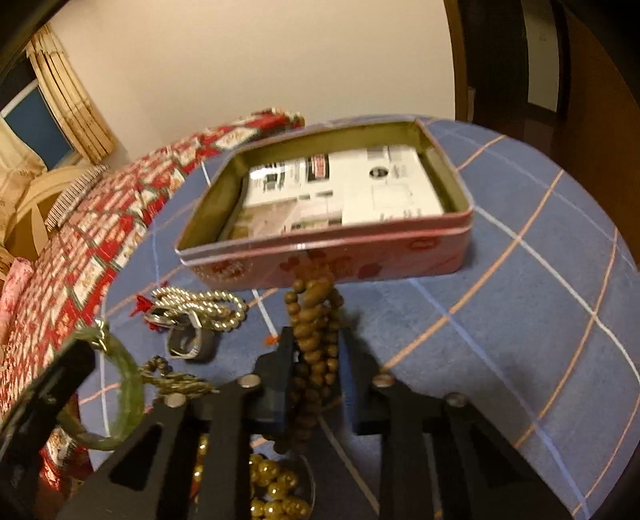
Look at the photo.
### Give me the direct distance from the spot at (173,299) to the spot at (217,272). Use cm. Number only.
6.1

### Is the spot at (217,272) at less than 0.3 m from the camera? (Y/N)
Y

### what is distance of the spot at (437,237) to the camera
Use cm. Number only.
11.6

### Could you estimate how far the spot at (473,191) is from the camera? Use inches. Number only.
6.8

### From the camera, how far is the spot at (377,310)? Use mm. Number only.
142

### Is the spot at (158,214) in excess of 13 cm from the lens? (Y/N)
Y

